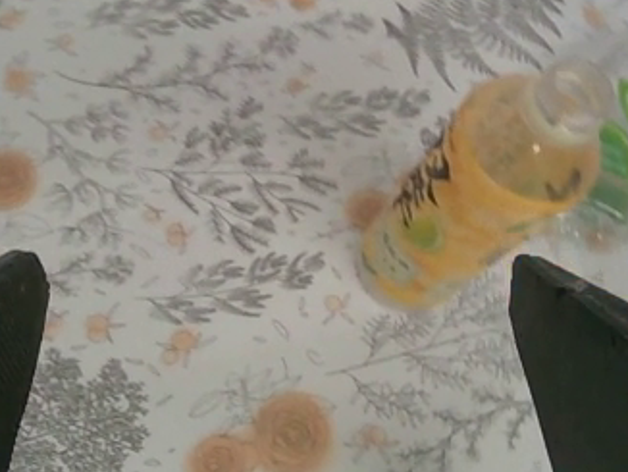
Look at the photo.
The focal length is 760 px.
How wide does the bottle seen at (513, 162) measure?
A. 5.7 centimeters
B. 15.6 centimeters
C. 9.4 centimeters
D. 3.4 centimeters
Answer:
A. 5.7 centimeters
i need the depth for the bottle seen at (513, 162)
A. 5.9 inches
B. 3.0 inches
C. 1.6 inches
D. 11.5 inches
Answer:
D. 11.5 inches
